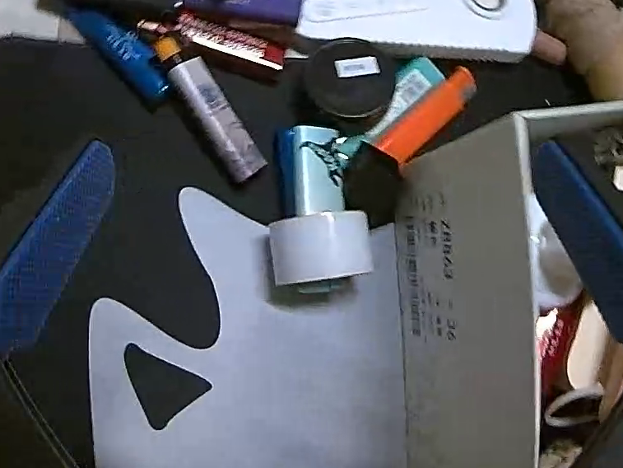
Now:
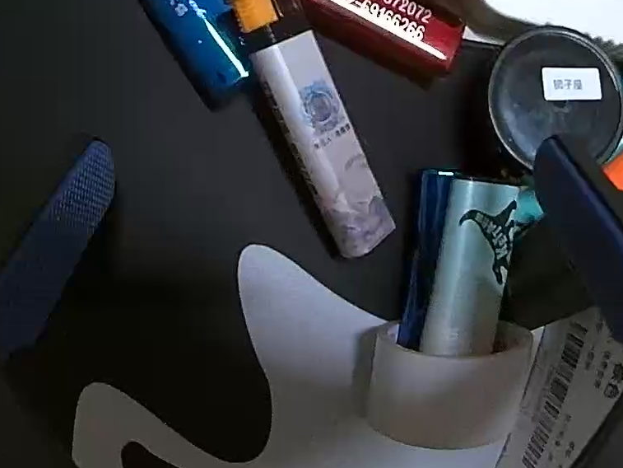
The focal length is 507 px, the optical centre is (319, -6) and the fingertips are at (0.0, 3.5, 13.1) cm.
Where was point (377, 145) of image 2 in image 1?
[250, 119]
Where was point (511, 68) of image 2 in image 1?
[318, 66]
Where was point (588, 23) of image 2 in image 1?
[368, 35]
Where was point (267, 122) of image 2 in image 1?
[181, 111]
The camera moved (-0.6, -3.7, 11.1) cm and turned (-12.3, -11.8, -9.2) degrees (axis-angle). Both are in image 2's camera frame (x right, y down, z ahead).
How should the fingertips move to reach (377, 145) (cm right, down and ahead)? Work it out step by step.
Same point in image 1: (250, 119)
Lens distortion: small
Corrected for the turn = (250, 119) rotated by (12.3, 11.8, 9.2) degrees = (345, 3)
Parallax in y = 3 − 145 = -142 px
Pixels from centre = 3 − (-6) = 9 px
Depth = (focal length × move down − pixels from centre × move ahead) ÷ parallax = (507 × (-3.7) − 9 × 11.1) ÷ (-142) = (-1875.9 − 99.9) ÷ (-142) = -1975.8 ÷ (-142) = 13.9 cm
Right of the camera ≈ 1.6 cm
Down from the camera ≈ 4.3 cm
From the fingertips = (right, down, depth) − fingertips = (1.6, 4.3, 13.9) − (0.0, 3.5, 13.1) = (1.6, 0.8, 0.8) cm
Between the fingers? maybe
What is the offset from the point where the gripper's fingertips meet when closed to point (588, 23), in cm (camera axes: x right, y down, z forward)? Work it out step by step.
Same point in image 1: (368, 35)
Lens distortion: too large to triangulate
Depth ≈ 14.6 cm
Right of the camera ≈ 8.6 cm
Down from the camera ≈ 0.9 cm
From the fingertips = (right, down, depth) − fingertips = (8.6, 0.9, 14.6) − (0.0, 3.5, 13.1) = (8.6, -2.6, 1.5) cm
Between the fingers? no
